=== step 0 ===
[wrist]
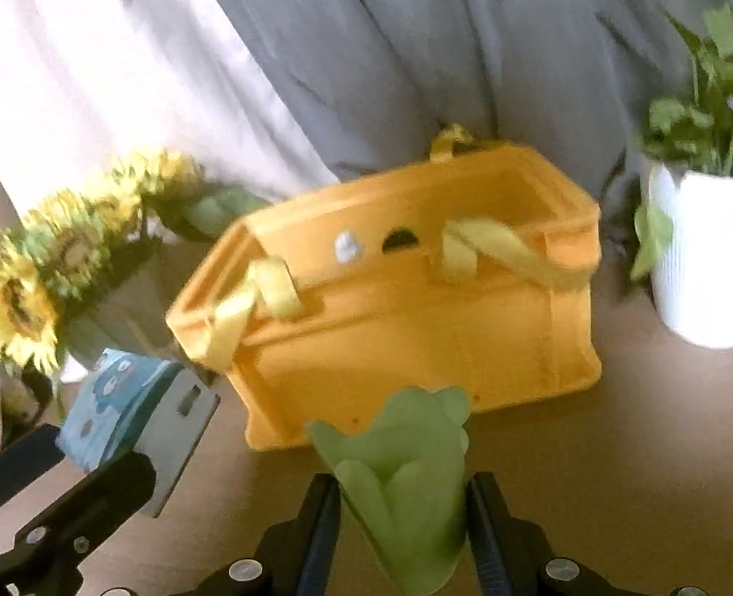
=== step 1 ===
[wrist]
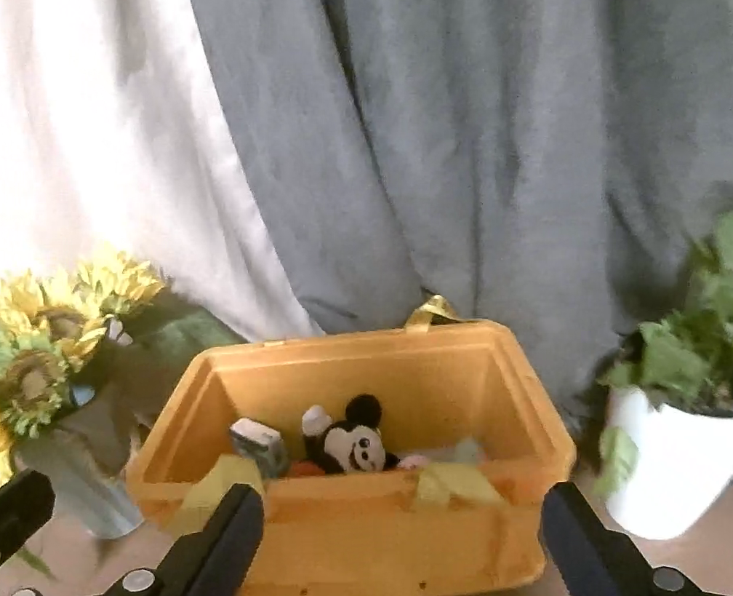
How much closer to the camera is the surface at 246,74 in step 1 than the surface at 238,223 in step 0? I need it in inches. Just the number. 3.7
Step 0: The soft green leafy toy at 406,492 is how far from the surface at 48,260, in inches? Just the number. 12.9
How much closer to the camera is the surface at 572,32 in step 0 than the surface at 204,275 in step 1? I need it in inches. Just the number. 4.7
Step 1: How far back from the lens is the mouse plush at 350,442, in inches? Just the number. 14.4
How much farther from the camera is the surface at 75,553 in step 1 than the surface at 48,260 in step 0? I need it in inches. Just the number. 2.3
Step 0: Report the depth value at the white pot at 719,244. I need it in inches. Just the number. 9.5
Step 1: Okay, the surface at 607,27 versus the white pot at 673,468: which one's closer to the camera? white pot at 673,468
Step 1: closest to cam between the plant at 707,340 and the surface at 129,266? plant at 707,340
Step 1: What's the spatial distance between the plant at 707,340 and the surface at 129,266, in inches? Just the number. 18.4
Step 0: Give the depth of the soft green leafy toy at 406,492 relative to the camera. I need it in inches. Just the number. 3.7
